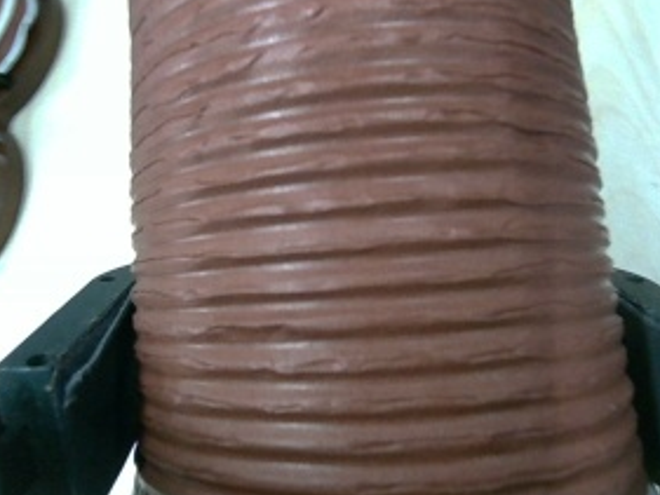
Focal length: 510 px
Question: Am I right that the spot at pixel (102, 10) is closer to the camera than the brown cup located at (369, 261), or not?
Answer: No.

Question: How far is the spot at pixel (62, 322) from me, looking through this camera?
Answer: Maybe 7.2 centimetres.

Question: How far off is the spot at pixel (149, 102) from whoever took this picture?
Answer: Roughly 7.0 centimetres.

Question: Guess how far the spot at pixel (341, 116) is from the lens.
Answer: It's about 5.6 centimetres away.

